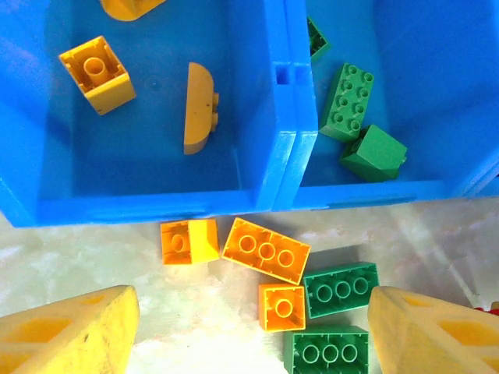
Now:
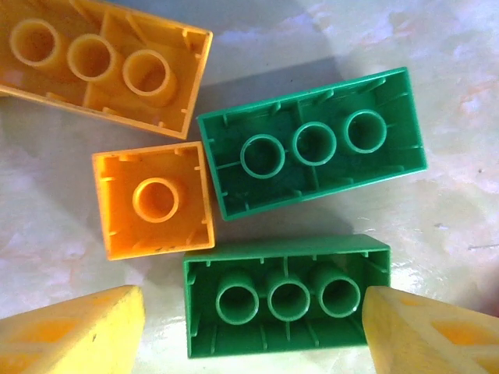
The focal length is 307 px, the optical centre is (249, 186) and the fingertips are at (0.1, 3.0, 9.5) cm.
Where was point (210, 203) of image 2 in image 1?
[304, 311]
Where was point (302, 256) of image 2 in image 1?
[333, 334]
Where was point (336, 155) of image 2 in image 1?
[350, 294]
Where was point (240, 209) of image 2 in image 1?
[315, 314]
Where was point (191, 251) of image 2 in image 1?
[295, 330]
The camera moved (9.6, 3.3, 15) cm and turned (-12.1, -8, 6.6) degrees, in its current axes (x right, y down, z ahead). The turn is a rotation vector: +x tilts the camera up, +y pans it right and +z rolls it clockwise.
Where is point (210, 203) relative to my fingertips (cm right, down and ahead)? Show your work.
In image 1: (304, 311)
Lens distortion: small
Without the rotation = (304, 311) rotated by (12.1, 8, -6.6) degrees = (355, 234)
Parallax in x = 355 − 210 = 145 px
Pixels from centre = 355 − 249 = 106 px
Depth = (focal length × move right − pixels from centre × move ahead) / parallax = (307 × 9.6 − 106 × 15) / 145 = (2947.2 − 1590) / 145 = 1357.2 / 145 = 9.4 cm
Right of the camera = (x − centre x) × depth / focal length = (210 − 249) × 9.4 / 307 = -1.2 cm
Down from the camera = (y − centre y) × depth / focal length = (203 − 186) × 9.4 / 307 = 0.5 cm
Offset = (right, down, depth) − fingertips = (-1.2, 0.5, 9.4) − (0.1, 3.0, 9.5) = (-1.3, -2.5, -0.1) cm
Between the fingers? no
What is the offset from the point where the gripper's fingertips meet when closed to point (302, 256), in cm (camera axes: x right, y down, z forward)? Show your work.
In image 1: (333, 334)
Lens distortion: small
Without the rotation = (333, 334) rotated by (12.1, 8, -6.6) degrees = (386, 253)
Parallax in x = 386 − 302 = 84 px
Pixels from centre = 386 − 249 = 137 px
Depth = (focal length × move right − pixels from centre × move ahead) / parallax = (307 × 9.6 − 137 × 15) / 84 = (2947.2 − 2055) / 84 = 892.2 / 84 = 10.6 cm
Right of the camera = (x − centre x) × depth / focal length = (302 − 249) × 10.6 / 307 = 1.8 cm
Down from the camera = (y − centre y) × depth / focal length = (256 − 186) × 10.6 / 307 = 2.4 cm
Offset = (right, down, depth) − fingertips = (1.8, 2.4, 10.6) − (0.1, 3.0, 9.5) = (1.7, -0.6, 1.1) cm
Between the fingers? maybe
